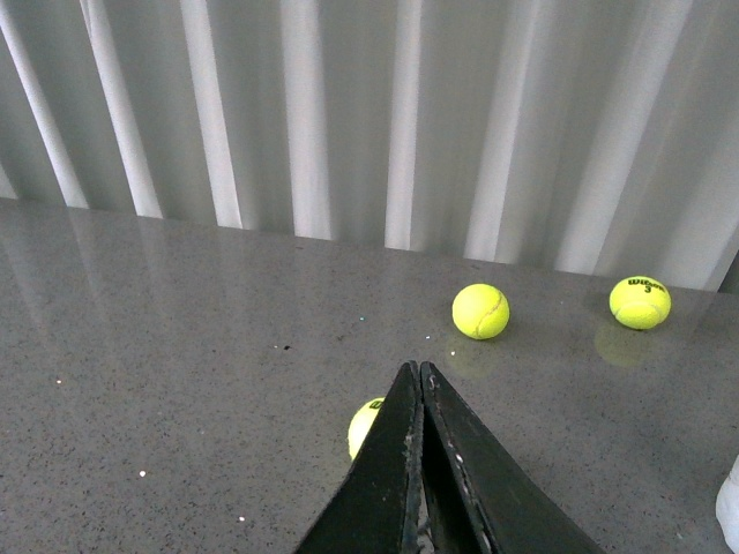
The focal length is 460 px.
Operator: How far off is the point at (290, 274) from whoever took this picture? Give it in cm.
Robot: 67.3cm
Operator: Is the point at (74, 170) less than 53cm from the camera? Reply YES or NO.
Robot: NO
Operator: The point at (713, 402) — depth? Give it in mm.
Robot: 487mm
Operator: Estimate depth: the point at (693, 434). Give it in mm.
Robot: 447mm
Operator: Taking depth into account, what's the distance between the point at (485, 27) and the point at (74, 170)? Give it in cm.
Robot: 72.8cm
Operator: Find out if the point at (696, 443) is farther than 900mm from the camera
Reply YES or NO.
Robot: NO
